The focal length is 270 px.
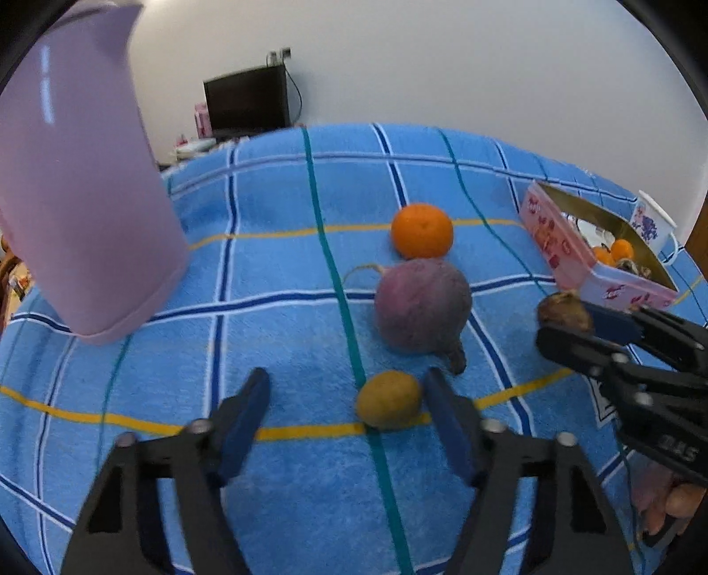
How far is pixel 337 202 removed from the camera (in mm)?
226

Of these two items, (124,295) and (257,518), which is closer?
(257,518)

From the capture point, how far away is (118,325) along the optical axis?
0.139 metres

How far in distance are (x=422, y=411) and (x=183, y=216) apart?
26.5 cm

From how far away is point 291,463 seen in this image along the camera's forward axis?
0.341 ft

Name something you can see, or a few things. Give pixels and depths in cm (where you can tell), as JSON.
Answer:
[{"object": "tall pink cup", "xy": [84, 185]}, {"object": "white mug", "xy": [653, 226]}, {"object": "purple round root", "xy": [423, 305], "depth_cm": 11.3}, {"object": "cloth", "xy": [286, 309], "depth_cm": 15.9}, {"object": "small yellow-brown fruit", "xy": [389, 405], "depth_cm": 10.4}, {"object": "orange", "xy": [423, 230], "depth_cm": 17.4}]

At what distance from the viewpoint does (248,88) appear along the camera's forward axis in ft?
3.947

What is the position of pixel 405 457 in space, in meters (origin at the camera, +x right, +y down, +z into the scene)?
(0.026, 0.070, 0.106)

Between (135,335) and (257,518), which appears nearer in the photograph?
(257,518)

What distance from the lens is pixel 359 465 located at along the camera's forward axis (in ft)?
0.343

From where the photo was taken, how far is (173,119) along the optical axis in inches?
72.21

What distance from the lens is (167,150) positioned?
2.218 metres

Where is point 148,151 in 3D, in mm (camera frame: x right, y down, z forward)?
(-142, -109, 133)

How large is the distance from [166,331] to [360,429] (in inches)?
5.30

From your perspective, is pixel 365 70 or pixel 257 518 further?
pixel 365 70

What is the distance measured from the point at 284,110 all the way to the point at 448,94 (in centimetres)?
91.4

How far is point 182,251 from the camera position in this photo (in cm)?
18.6
